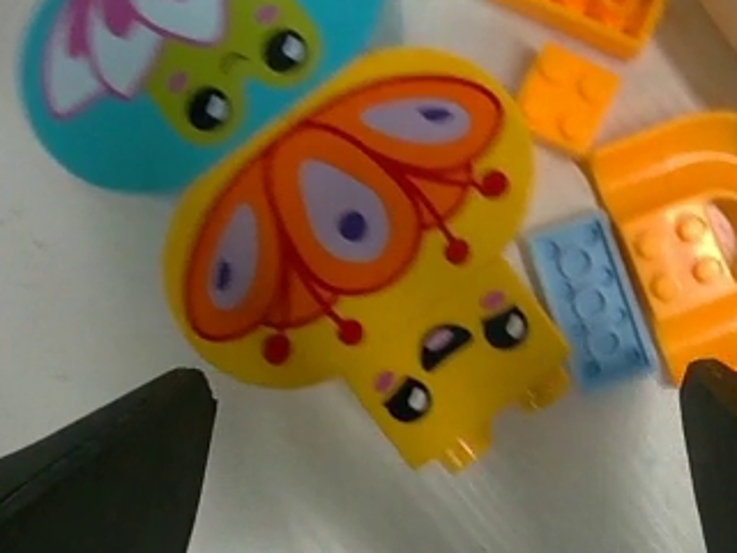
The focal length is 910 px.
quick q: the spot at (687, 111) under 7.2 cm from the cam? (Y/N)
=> N
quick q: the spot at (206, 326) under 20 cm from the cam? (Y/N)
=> Y
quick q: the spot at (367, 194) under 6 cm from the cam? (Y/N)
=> N
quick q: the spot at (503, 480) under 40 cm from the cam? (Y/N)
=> Y
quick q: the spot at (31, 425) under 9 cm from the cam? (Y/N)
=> N
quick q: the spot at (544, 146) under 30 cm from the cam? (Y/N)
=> Y
